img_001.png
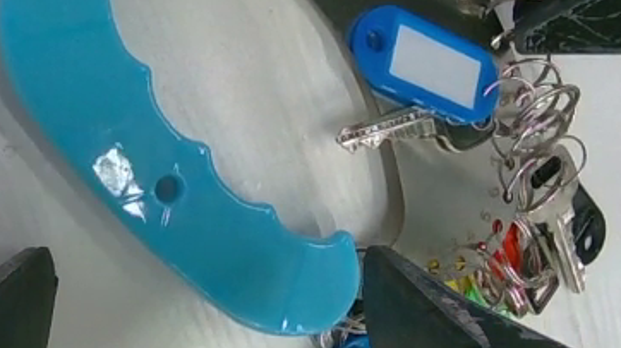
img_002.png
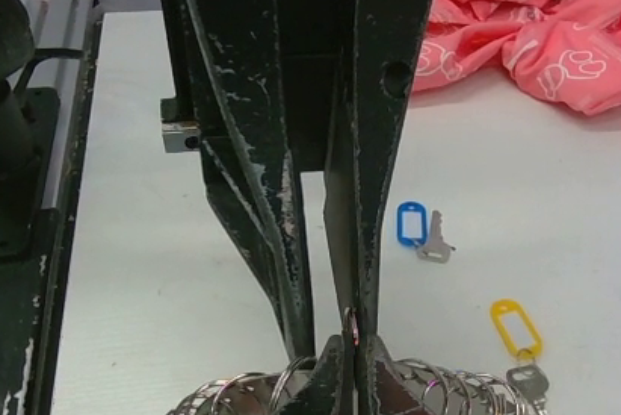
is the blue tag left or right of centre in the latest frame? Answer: Right.
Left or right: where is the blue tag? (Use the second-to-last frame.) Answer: Right.
